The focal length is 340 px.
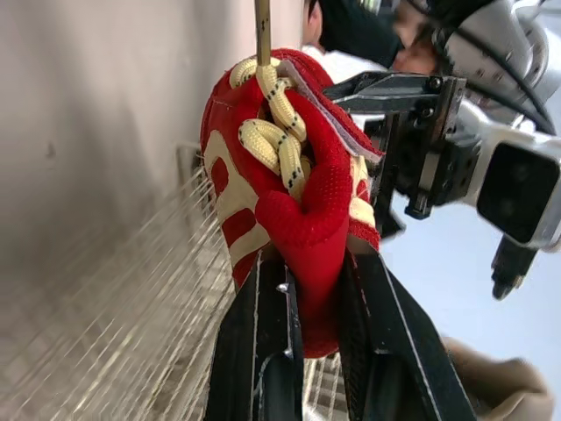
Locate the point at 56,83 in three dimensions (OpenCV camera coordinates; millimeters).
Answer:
(-109, -63, 164)

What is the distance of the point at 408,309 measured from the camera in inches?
2.50

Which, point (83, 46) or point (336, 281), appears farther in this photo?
point (83, 46)

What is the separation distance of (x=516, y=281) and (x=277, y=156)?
0.164 m

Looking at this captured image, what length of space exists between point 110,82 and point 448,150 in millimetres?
188

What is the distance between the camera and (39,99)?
0.516 ft

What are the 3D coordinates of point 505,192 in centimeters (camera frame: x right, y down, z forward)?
(10.7, -1.0, 16.1)

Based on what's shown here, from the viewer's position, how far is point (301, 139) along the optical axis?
0.089 m

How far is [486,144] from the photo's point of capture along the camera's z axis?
16.8cm

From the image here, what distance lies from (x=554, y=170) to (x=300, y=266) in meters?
0.133

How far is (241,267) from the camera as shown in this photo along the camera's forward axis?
9.7 centimetres

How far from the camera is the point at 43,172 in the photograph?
0.167m

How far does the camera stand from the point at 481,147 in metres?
0.169

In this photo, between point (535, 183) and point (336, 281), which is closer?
point (336, 281)

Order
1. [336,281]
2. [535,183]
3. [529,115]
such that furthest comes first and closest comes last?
[529,115]
[535,183]
[336,281]

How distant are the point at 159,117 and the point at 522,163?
22.4 cm

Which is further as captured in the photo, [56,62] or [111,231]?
[111,231]

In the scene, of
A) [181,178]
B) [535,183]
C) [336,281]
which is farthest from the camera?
[181,178]

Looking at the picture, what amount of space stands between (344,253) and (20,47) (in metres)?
0.163

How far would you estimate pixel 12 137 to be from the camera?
0.489 feet

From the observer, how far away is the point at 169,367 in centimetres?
29.1

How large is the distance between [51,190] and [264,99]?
0.138 metres

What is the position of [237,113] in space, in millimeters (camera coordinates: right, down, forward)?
(-13, -29, 98)
